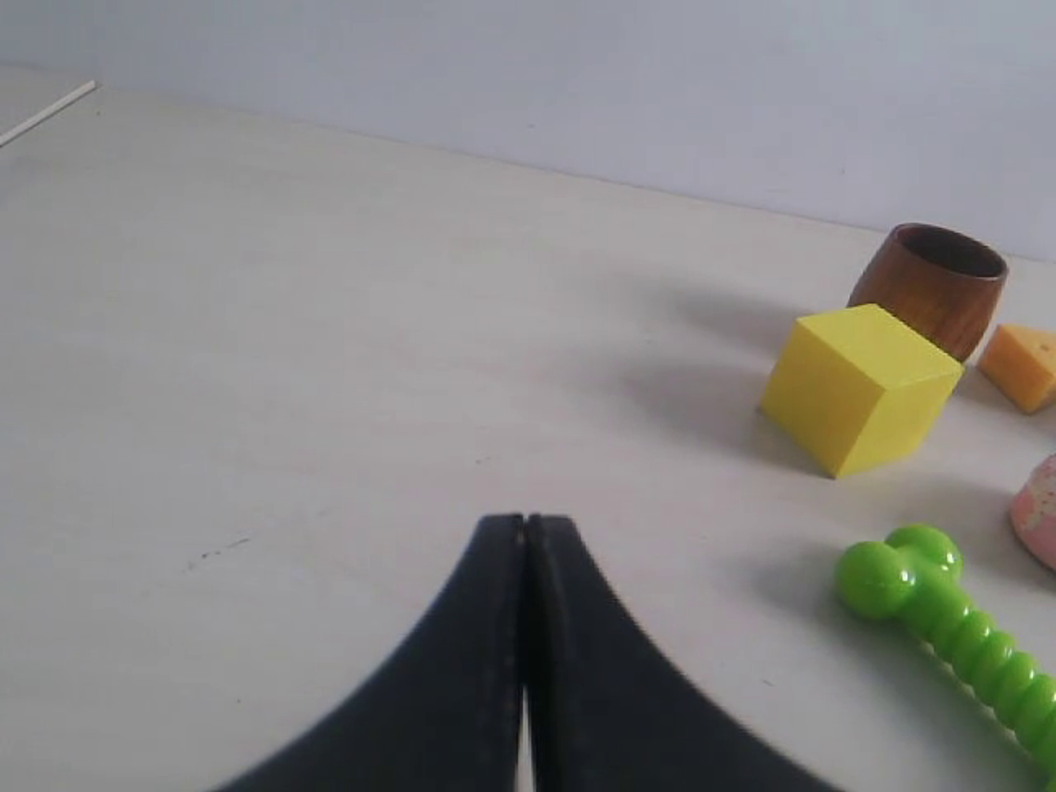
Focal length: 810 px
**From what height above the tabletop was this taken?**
259 millimetres

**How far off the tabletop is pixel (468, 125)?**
23 millimetres

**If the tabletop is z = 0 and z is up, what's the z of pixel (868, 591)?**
20 millimetres

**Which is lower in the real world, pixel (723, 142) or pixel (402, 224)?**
pixel (402, 224)

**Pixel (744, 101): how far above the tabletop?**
81 millimetres

